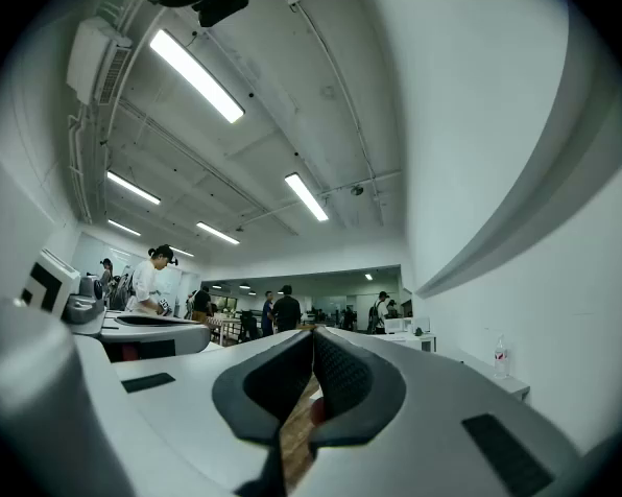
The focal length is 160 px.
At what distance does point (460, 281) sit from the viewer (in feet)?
3.338

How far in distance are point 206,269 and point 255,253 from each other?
8.961ft

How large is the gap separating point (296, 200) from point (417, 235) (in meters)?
2.438

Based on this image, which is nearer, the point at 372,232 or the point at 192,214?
the point at 372,232

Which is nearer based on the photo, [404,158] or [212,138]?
[404,158]

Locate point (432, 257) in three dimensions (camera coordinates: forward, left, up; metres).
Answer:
(1.348, -1.223, -0.089)

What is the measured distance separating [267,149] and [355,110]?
4.665 feet

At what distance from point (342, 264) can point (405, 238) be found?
1542 mm

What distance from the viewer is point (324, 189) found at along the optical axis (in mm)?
2652

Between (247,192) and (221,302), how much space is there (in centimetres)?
455.9

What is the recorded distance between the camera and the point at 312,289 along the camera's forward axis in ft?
19.341

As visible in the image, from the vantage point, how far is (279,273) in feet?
14.718

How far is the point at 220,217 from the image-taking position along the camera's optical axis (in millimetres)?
4312

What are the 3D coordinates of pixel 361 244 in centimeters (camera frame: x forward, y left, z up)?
(362.8, -119.8, 8.8)

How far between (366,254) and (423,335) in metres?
2.036

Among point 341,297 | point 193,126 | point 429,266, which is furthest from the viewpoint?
point 341,297

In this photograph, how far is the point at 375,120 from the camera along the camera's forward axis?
1462 mm

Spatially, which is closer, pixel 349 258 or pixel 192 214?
pixel 349 258

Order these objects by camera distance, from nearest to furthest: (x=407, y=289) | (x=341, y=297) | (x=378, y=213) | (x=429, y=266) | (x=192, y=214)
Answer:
(x=429, y=266), (x=407, y=289), (x=378, y=213), (x=192, y=214), (x=341, y=297)

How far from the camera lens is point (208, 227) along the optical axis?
3.375 m

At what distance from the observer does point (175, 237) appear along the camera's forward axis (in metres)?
5.624

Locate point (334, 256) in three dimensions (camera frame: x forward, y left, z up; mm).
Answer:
(3862, -580, -194)

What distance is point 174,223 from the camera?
4648 mm
